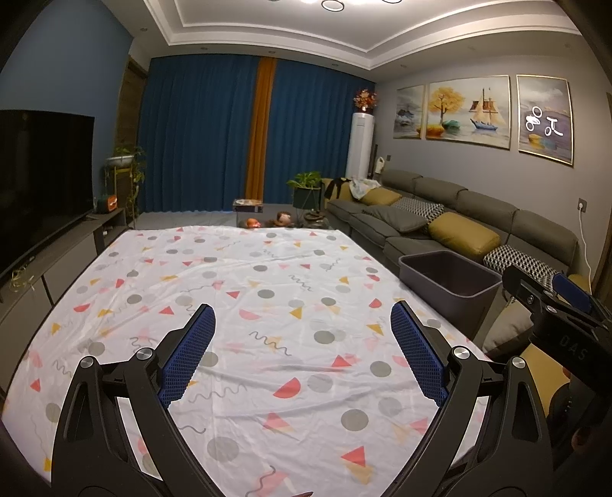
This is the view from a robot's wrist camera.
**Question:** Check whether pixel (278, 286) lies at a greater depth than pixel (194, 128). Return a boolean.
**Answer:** False

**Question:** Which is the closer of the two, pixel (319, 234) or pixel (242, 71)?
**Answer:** Pixel (319, 234).

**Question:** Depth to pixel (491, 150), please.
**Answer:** 1.54 m.

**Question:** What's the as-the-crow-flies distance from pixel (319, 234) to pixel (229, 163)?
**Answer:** 2.71 m.

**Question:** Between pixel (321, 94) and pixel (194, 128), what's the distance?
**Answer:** 1.92 m.

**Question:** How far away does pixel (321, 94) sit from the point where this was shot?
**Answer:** 3.03 m.

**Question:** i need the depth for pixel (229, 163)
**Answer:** 3.01 m.

